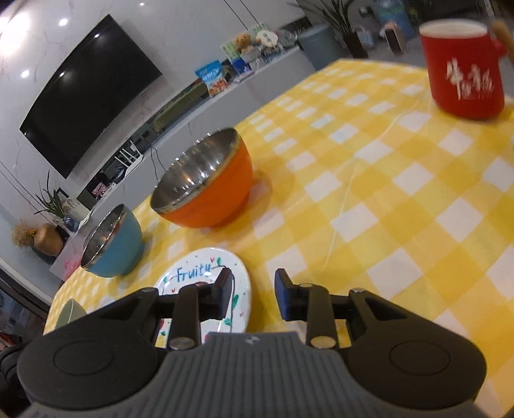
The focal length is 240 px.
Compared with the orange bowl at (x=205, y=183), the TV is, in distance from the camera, farther.
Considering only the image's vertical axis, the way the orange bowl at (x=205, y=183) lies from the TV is down.
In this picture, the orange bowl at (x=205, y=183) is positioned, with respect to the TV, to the right.
